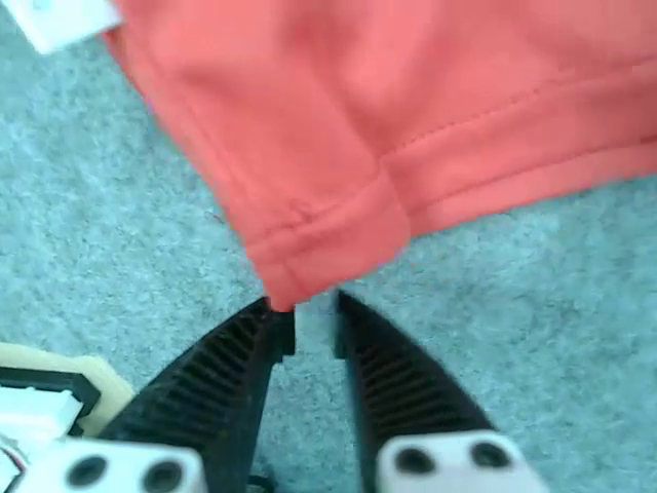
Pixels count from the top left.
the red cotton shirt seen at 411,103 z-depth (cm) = 12.4
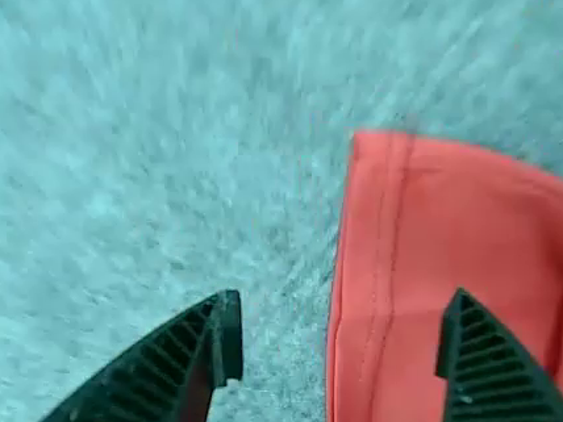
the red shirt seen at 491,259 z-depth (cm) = 17.9
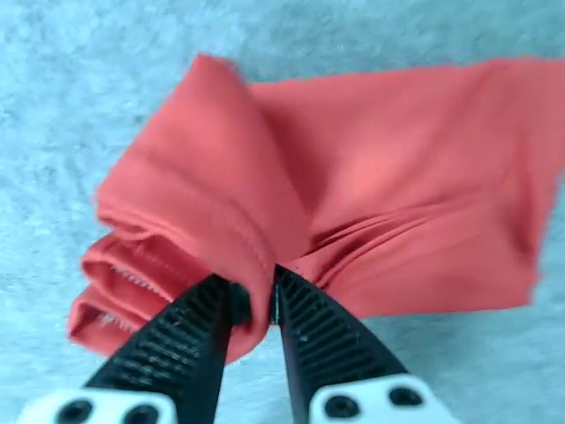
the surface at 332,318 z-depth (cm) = 9.9
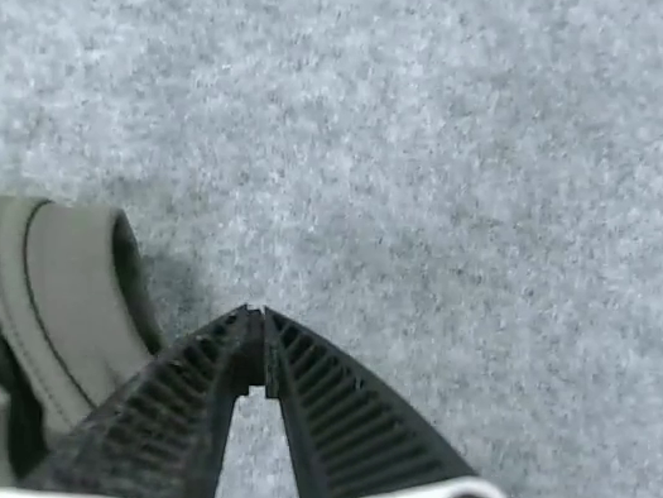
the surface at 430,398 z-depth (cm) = 16.9
